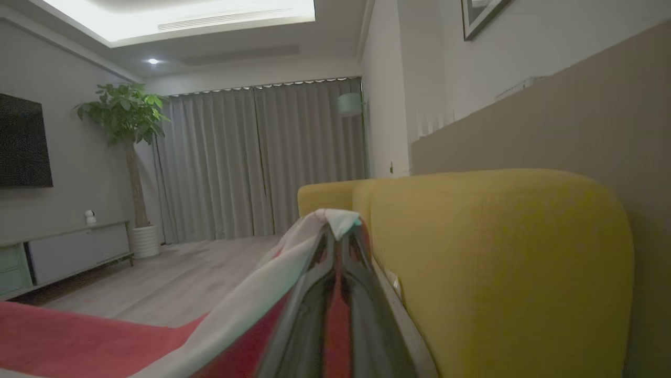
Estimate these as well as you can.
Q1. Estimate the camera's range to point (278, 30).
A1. I'd estimate 286.4 centimetres.

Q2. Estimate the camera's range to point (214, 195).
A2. I'd estimate 371.6 centimetres.

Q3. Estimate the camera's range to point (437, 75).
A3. I'd estimate 165.9 centimetres.

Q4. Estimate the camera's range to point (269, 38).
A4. I'd estimate 300.7 centimetres.

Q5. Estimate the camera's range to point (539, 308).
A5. I'd estimate 39.8 centimetres.

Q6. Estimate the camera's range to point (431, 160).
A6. I'd estimate 138.9 centimetres.

